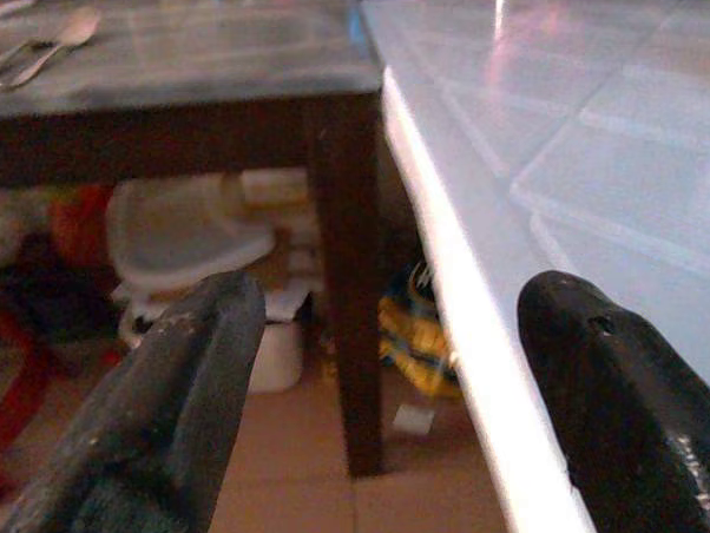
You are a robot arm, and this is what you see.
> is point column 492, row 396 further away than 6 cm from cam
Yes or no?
Yes
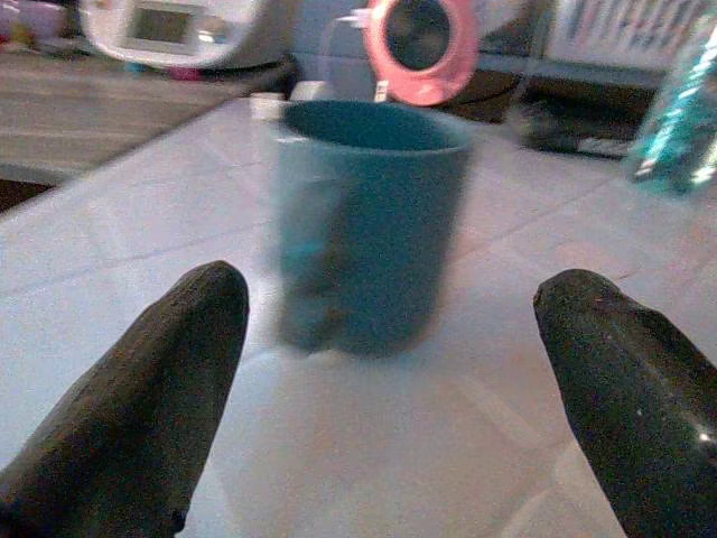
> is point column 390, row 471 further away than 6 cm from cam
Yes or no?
Yes
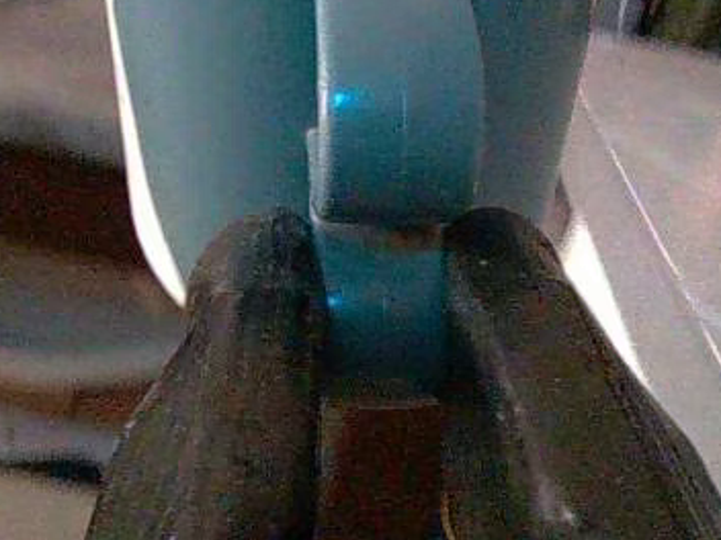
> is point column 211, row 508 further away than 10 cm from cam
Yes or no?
No
